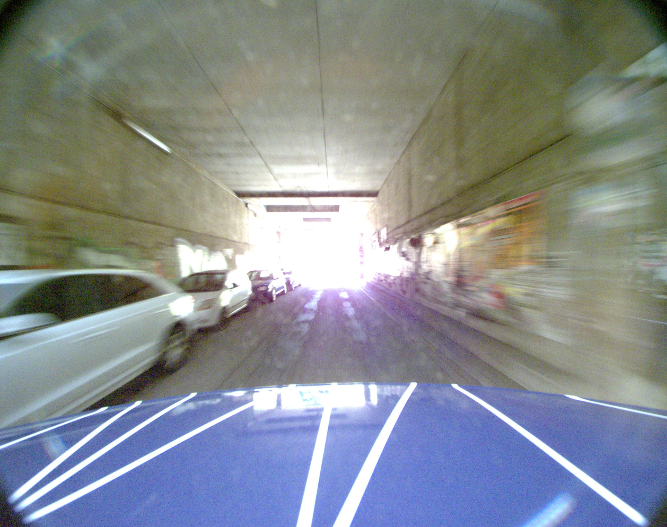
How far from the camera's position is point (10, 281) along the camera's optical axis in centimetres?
352

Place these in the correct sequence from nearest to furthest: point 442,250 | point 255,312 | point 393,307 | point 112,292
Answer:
point 112,292, point 442,250, point 393,307, point 255,312

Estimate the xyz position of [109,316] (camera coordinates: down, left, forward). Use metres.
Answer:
(0.55, 2.48, 2.58)

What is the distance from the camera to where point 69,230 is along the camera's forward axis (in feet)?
14.3

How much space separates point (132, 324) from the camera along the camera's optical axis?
2846 millimetres

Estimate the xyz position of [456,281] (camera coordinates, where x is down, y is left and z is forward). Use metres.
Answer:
(0.28, -2.21, 4.25)

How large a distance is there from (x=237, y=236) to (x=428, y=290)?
993cm

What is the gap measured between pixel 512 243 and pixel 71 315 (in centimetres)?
499

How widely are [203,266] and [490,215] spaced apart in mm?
9028

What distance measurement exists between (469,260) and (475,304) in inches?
29.4

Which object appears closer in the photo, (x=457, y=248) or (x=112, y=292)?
(x=112, y=292)

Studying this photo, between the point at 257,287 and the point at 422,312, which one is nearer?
the point at 422,312

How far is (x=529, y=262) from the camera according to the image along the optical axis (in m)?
2.71

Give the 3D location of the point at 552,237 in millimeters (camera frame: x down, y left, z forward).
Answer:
(-292, -2255, 2429)

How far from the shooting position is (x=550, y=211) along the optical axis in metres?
2.45

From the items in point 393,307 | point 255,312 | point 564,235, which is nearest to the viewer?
point 564,235

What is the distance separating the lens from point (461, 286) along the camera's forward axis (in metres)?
4.16

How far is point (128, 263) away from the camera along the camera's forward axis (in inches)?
220

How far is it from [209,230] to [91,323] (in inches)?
298

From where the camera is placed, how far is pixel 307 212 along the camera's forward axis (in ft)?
51.1

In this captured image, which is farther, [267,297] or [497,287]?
[267,297]

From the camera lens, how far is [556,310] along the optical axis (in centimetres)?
239

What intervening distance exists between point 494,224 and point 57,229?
285 inches
